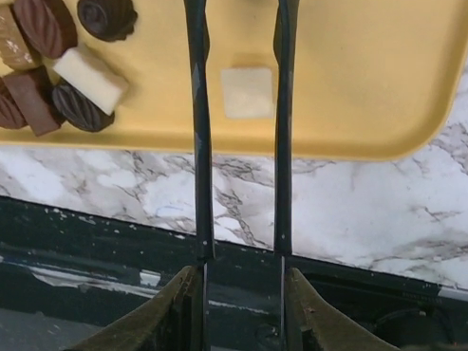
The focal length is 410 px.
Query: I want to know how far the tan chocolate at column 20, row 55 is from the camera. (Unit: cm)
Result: 21.3 centimetres
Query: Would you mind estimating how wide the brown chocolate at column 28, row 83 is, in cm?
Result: 1.8 centimetres
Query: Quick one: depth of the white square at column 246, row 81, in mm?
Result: 217 millimetres
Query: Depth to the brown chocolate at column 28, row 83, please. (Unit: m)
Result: 0.221 metres
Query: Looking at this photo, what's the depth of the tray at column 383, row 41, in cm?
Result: 21.4 centimetres
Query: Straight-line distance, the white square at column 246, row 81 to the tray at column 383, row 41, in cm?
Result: 7.4 centimetres
